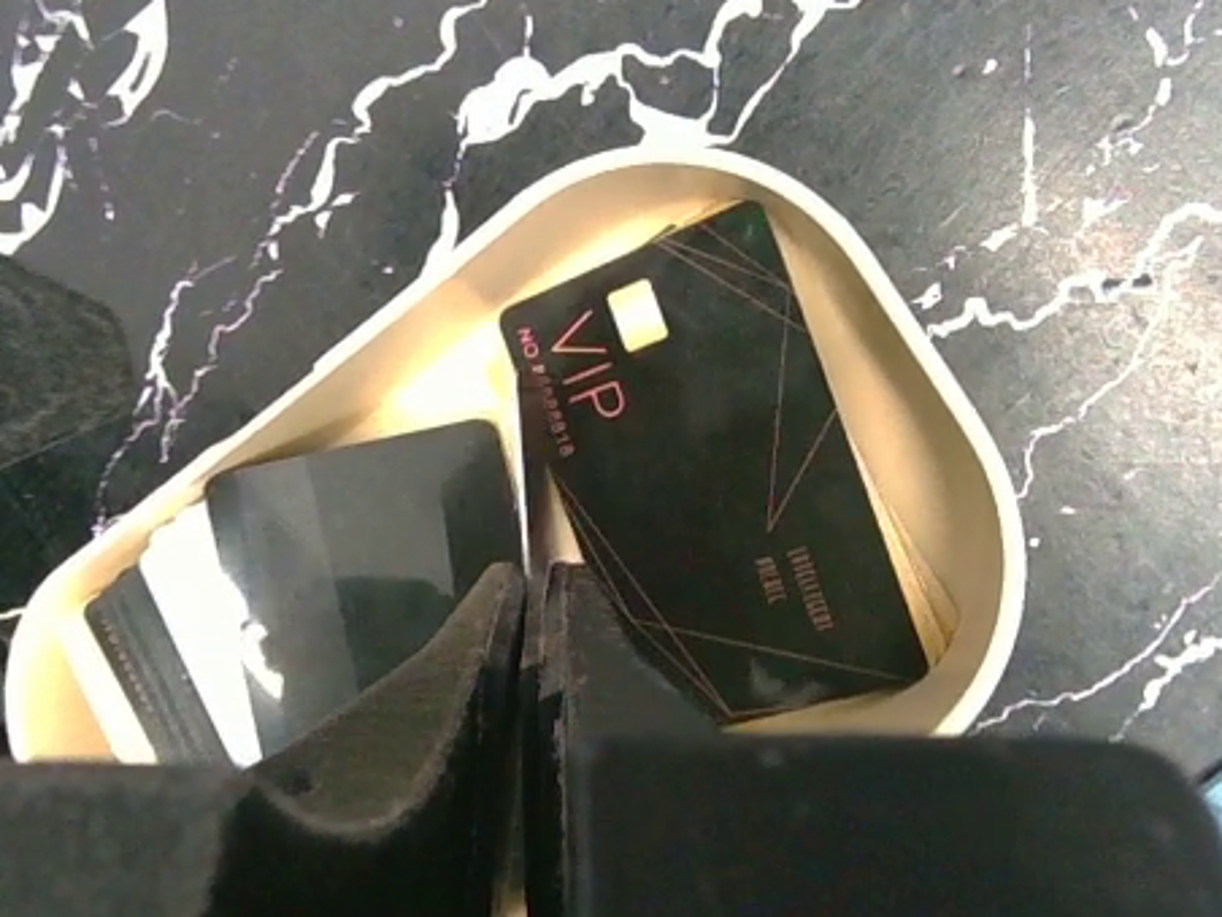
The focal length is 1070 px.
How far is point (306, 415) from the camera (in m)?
0.188
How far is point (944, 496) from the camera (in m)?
0.172
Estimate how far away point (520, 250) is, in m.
0.176
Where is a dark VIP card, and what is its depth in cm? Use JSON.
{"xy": [679, 417], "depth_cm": 18.5}
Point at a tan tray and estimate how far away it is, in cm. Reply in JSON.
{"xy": [428, 363], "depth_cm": 19.7}
